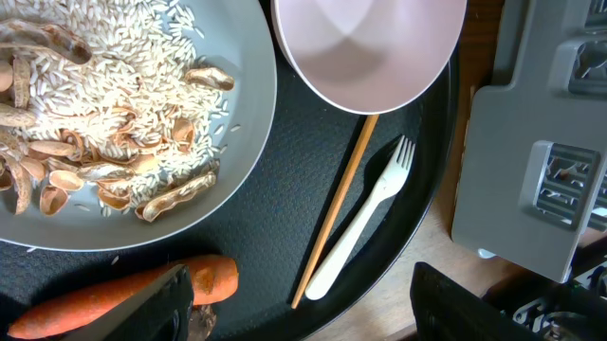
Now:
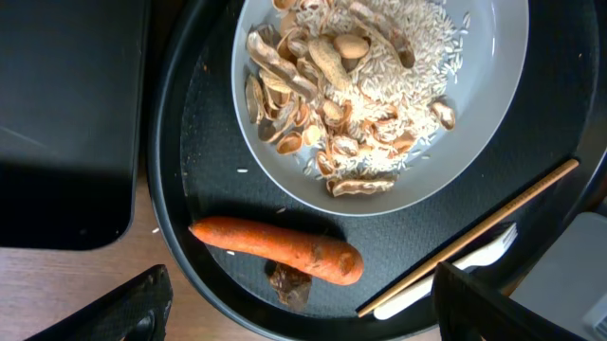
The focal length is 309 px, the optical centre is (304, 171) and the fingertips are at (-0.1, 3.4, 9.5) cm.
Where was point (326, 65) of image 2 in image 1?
out of view
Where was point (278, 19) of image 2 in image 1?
out of view
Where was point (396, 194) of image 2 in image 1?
[224, 182]
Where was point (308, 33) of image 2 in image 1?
out of view
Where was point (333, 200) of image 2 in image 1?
[154, 225]
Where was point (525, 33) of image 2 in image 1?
out of view
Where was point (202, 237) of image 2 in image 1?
[23, 336]
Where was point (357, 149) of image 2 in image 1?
[127, 167]
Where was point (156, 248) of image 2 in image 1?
out of view
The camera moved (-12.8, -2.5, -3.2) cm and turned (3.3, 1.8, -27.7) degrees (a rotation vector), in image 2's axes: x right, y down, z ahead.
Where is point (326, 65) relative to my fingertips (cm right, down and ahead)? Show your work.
Same point in image 1: out of view, so can't triangulate
Depth ≈ 15.9 cm
Right of the camera = (x − centre x) × depth ÷ focal length = (326 − 304) × 15.9 ÷ 309 = 1.1 cm
Down from the camera = (y − centre y) × depth ÷ focal length = (65 − 171) × 15.9 ÷ 309 = -5.5 cm
Offset = (right, down, depth) − fingertips = (1.1, -5.5, 15.9) − (-0.1, 3.4, 9.5) = (1.2, -8.9, 6.4) cm
Between the fingers? no
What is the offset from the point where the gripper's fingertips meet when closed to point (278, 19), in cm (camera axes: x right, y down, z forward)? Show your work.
Same point in image 1: out of view, so can't triangulate
Depth ≈ 16.4 cm
Right of the camera = (x − centre x) × depth ÷ focal length = (278 − 304) × 16.4 ÷ 309 = -1.4 cm
Down from the camera = (y − centre y) × depth ÷ focal length = (19 − 171) × 16.4 ÷ 309 = -8.1 cm
Offset = (right, down, depth) − fingertips = (-1.4, -8.1, 16.4) − (-0.1, 3.4, 9.5) = (-1.3, -11.5, 6.9) cm
Between the fingers? no
